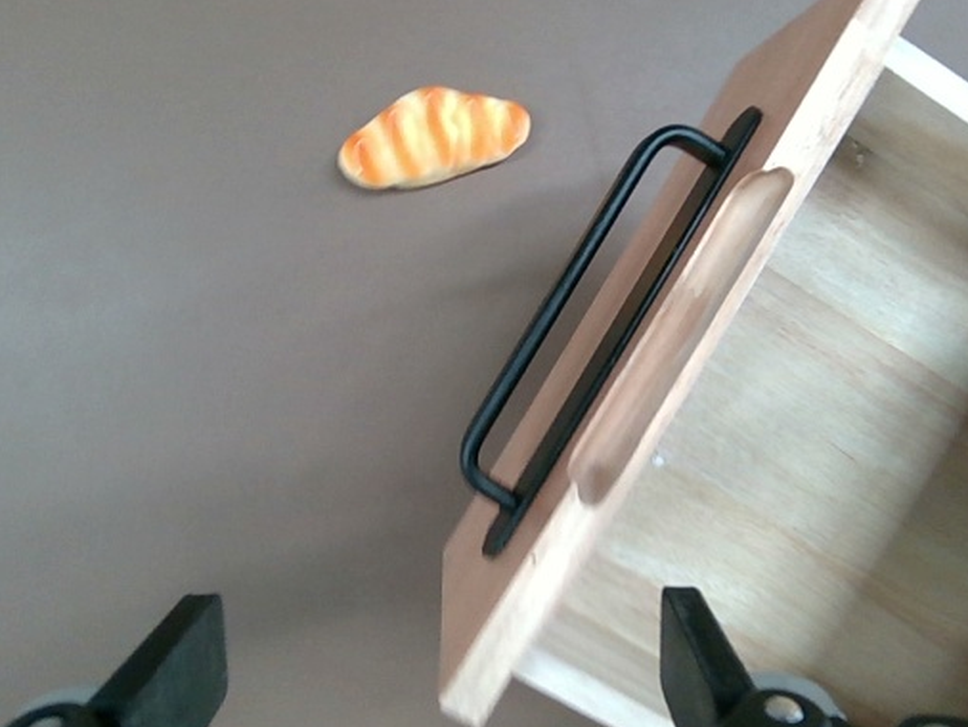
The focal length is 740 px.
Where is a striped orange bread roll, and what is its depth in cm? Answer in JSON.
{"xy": [439, 132], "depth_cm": 50.9}
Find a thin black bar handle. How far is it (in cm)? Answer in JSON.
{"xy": [693, 142], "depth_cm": 25.6}
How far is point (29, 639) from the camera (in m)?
0.544
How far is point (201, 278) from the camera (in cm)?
53.3
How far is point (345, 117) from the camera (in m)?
0.532
